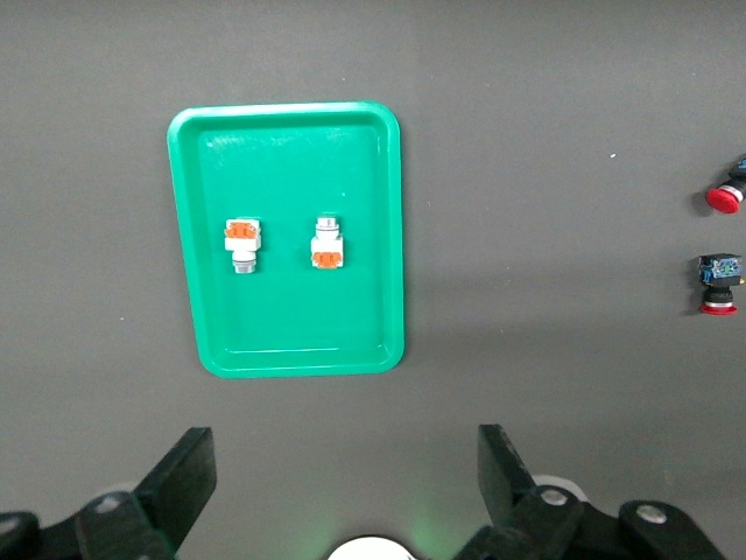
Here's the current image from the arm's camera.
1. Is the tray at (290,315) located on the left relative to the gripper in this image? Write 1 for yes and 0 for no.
1
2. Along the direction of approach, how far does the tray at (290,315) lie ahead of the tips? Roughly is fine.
Roughly 0.43 meters ahead of the tips.
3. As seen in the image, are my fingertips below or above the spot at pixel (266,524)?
In the image, the fingertips are above the spot at pixel (266,524).
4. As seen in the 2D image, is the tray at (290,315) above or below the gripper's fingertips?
In the 2D image, the tray at (290,315) is above the gripper's fingertips.
